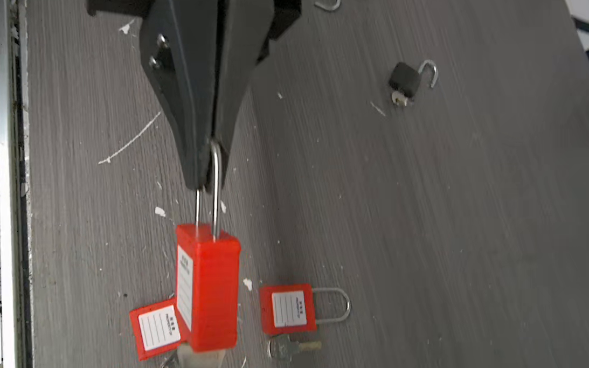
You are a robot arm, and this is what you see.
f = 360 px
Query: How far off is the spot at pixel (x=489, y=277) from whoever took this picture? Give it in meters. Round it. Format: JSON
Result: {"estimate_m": 0.44}
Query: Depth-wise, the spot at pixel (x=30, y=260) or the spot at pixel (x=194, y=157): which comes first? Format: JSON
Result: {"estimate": "spot at pixel (x=194, y=157)"}
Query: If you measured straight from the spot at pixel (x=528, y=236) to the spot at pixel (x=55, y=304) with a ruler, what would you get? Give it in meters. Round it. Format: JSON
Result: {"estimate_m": 0.50}
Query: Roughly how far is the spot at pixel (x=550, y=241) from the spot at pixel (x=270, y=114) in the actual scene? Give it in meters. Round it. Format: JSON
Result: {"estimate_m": 0.35}
